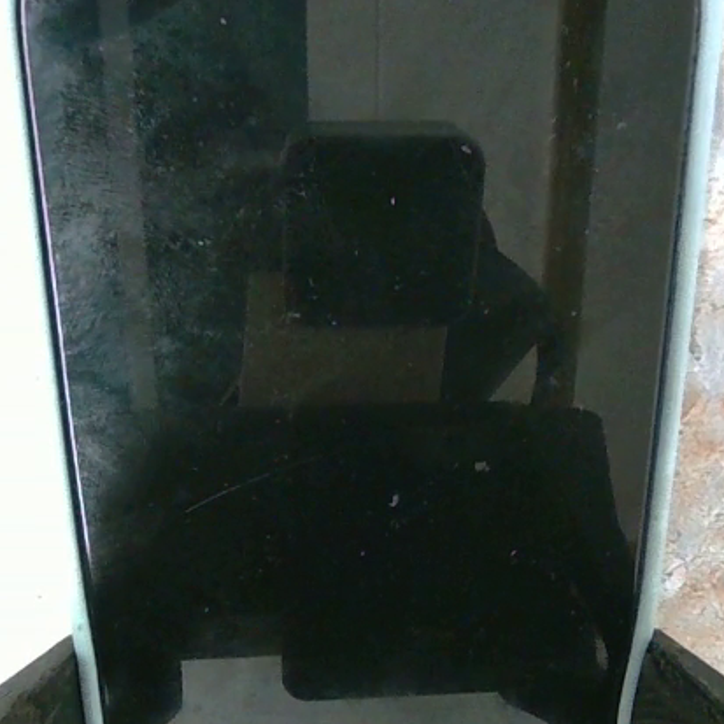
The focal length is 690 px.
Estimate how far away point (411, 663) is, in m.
0.087
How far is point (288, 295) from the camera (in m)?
0.077
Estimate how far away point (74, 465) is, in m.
0.082
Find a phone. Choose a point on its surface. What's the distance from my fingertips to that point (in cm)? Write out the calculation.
Where the fingertips would meet: at (365, 668), depth: about 9.5 cm
Phone: at (372, 263), depth: about 7.6 cm
Ahead = object depth - fingertip depth = 7.6 - 9.5 = -1.9 cm
Right of the fingertips: about 0.0 cm
Down from the fingertips: about -5.2 cm
Straight-line distance = sqrt(ahead^2 + right^2 + down^2) = sqrt((-1.9)^2 + 0.0^2 + (-5.2)^2) = 5.5 cm
